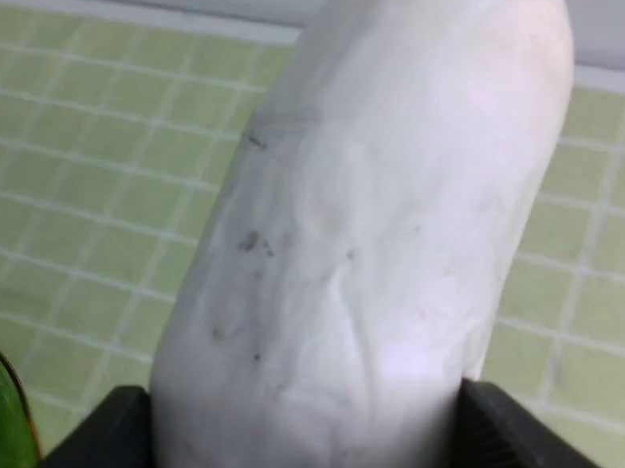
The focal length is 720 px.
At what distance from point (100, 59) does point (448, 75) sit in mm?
469

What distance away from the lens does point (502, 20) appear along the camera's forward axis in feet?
0.379

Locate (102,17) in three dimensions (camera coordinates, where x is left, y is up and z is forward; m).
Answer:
(0.160, 0.165, 0.548)

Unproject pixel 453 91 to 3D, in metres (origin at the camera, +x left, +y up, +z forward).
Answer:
(-0.021, 0.021, 0.108)

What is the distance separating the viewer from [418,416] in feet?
0.327

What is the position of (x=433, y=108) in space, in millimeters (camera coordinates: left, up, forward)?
(-17, 18, 106)

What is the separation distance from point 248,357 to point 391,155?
0.114 feet

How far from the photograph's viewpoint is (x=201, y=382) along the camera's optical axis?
100 millimetres

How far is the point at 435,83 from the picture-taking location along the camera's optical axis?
0.107m

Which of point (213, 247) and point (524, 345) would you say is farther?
point (524, 345)

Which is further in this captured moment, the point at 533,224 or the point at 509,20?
the point at 533,224

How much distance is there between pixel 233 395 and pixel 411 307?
0.027 m

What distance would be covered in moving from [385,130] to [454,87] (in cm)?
1.3

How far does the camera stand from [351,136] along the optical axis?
0.103 metres

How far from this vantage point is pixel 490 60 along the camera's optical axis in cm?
11.2

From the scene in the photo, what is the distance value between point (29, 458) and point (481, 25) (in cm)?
34.8

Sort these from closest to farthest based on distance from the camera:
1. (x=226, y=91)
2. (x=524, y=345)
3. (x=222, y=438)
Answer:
1. (x=222, y=438)
2. (x=524, y=345)
3. (x=226, y=91)

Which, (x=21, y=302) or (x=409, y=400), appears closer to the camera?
(x=409, y=400)

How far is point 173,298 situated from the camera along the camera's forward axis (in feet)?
1.439

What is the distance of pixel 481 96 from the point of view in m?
0.110

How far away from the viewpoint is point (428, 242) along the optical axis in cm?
10.3

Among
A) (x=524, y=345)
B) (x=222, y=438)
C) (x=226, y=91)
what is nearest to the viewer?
(x=222, y=438)
